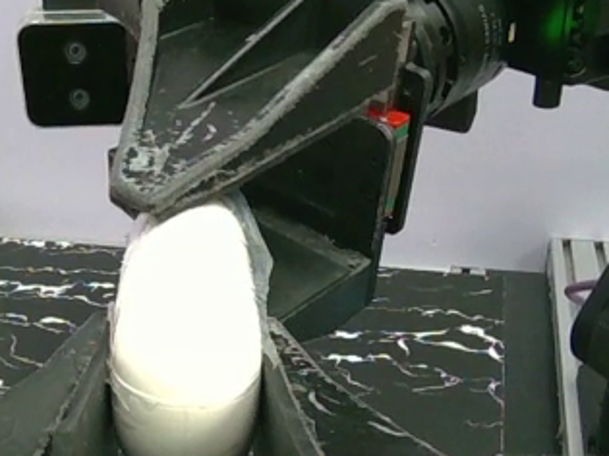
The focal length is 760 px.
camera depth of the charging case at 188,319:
110 mm
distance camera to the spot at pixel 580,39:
276 mm
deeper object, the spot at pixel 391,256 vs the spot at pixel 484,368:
the spot at pixel 391,256
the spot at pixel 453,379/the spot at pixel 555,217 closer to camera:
the spot at pixel 453,379
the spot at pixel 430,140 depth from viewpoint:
803 mm
